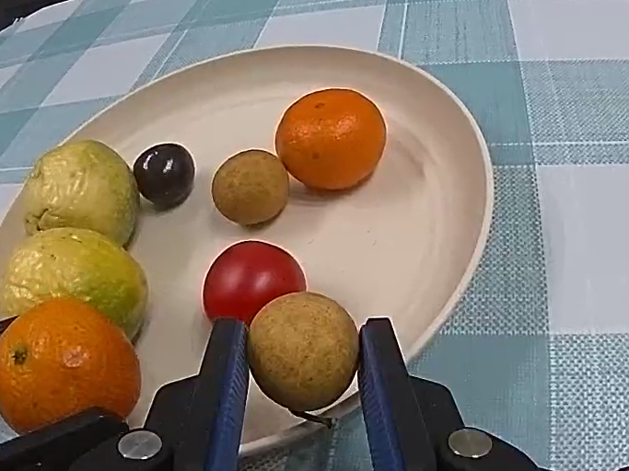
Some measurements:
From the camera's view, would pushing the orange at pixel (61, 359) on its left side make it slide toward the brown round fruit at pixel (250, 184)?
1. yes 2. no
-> 1.
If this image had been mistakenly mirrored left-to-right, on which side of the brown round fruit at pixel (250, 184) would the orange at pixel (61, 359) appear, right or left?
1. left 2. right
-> 2.
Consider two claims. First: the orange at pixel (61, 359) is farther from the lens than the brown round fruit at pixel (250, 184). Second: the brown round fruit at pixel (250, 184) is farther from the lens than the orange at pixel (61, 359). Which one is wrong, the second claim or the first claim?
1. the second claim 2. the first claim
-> 2.
